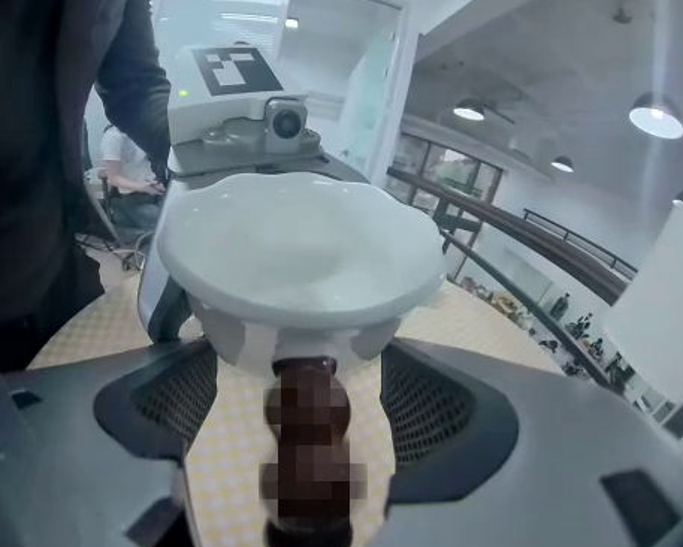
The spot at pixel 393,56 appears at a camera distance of 124 cm.
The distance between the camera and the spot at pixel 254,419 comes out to 23 cm.
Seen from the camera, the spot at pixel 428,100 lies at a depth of 332 cm.
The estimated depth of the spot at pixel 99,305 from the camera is 24 cm.
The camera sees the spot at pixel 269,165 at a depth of 12 cm.
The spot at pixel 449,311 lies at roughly 52 cm from the camera.
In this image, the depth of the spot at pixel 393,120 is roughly 149 cm.
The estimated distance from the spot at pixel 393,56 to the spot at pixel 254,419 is 213 cm.
